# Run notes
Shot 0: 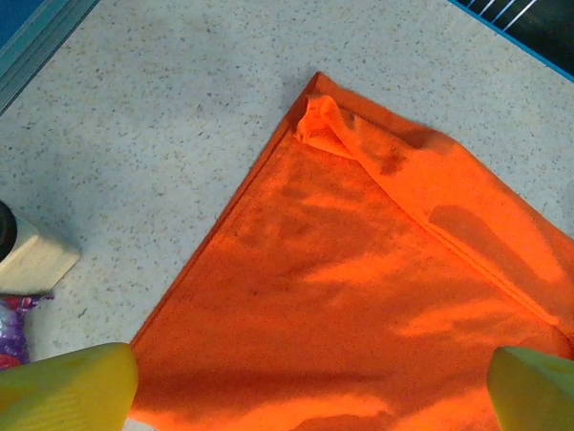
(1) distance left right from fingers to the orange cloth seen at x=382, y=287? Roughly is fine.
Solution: 0.06 m to the right
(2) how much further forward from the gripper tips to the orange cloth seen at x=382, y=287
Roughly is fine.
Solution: 0.21 m
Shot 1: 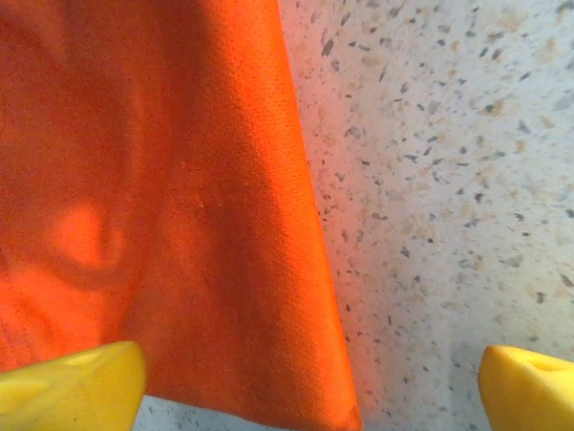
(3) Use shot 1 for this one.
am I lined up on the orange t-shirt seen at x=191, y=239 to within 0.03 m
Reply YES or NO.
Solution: NO
